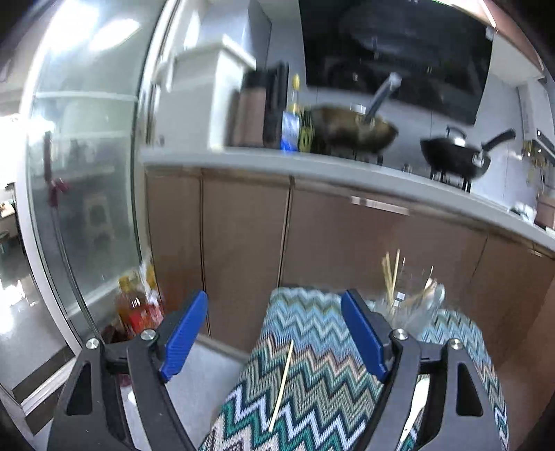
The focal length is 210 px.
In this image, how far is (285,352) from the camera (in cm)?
35.6

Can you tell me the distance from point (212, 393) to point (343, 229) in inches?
29.98

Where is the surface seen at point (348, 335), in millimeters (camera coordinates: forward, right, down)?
(404, 159, 221)

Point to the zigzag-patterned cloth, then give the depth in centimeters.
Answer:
(312, 381), 29.6 centimeters

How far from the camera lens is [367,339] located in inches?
3.06

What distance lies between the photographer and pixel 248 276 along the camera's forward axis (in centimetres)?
61.8

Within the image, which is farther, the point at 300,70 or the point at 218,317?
the point at 300,70

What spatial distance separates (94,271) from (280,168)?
0.892 metres

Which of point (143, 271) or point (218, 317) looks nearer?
point (218, 317)

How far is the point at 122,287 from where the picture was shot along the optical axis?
0.655 m

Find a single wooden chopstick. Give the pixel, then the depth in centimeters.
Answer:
(282, 384), 28.6 centimeters

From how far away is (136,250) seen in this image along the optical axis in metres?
0.895

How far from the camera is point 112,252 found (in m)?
0.768

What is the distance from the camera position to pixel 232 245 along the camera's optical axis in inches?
23.59

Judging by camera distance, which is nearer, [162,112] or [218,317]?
[162,112]

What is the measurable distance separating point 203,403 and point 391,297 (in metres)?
0.745

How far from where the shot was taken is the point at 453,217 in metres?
0.380

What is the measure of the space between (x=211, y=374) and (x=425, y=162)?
4.490ft

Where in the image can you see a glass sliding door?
(80, 173)

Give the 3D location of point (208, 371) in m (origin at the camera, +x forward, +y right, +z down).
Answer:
(0.724, -0.276, 0.575)
